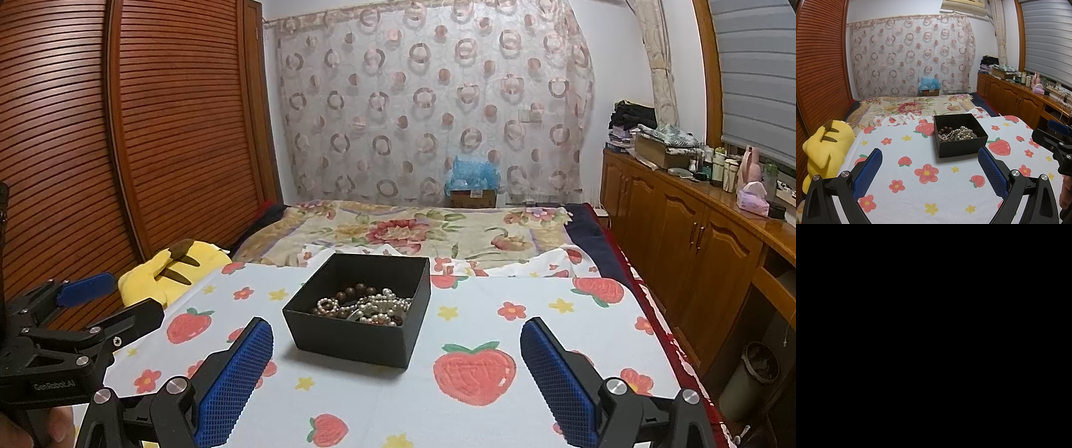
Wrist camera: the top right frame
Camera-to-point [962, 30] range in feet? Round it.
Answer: 6 feet
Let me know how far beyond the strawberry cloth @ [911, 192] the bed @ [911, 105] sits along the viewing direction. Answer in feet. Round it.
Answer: 4 feet
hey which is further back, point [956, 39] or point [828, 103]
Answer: point [956, 39]
